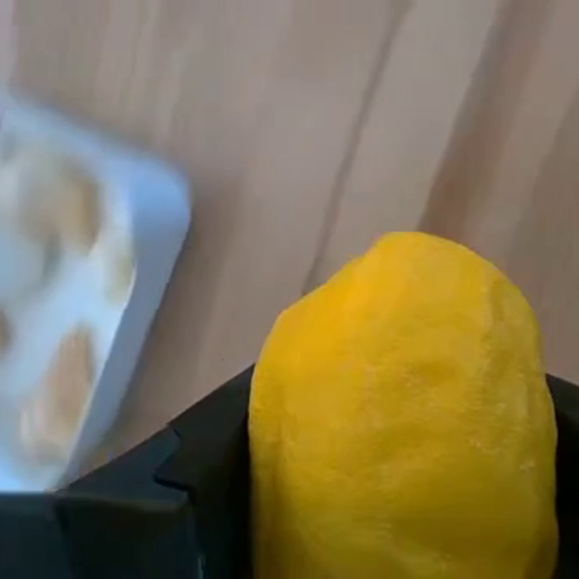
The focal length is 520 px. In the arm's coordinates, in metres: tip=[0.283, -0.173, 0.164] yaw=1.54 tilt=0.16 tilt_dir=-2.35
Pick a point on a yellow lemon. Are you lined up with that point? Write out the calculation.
Yellow lemon: pixel (399, 401)
Going straight down, the gripper lands at: (378, 385)
Error right in the picture ~ 0.004 m
Error up in the picture ~ 0.014 m (measured parallel to the ground, though from here the point appears below the landing spot)
Picture right, in the arm's axes = (cos(yaw), sin(yaw)) = (cos(1.54), sin(1.54)) = (0.031, 1.000)
Picture up, in the arm's axes = (-sin(yaw), cos(yaw)) = (-1.000, 0.031)
Move = error right * picture right + error up * picture up = 0.004 * (0.031, 1.000) + 0.014 * (-1.000, 0.031) = (-0.014, 0.004) m
Goal = tip + move = (0.283, -0.173) + (-0.014, 0.004) = (0.269, -0.169) m
Length of the move = sqrt((-0.014)**2 + 0.004**2) = 0.015 m
Lined up (within 0.02 m)? 0.015 < 0.02, so yes
